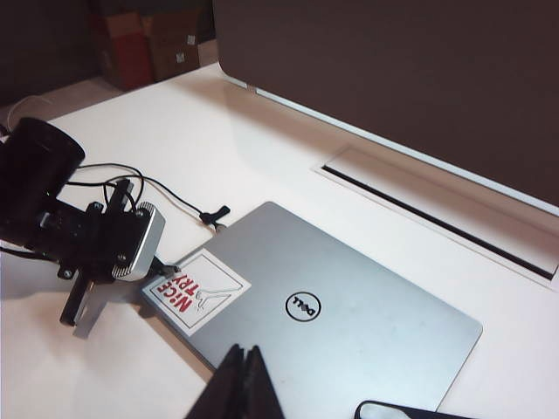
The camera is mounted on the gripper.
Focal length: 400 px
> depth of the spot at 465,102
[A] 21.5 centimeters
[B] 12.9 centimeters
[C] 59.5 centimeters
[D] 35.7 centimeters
C
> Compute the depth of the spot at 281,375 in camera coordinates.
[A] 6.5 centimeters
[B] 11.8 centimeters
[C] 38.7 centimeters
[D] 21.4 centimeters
C
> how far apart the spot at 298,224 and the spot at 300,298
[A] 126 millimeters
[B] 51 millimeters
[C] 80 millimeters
A
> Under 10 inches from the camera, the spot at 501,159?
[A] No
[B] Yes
A
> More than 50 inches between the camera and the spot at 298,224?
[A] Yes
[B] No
B
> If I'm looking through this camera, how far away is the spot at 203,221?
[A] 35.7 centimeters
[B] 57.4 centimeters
B
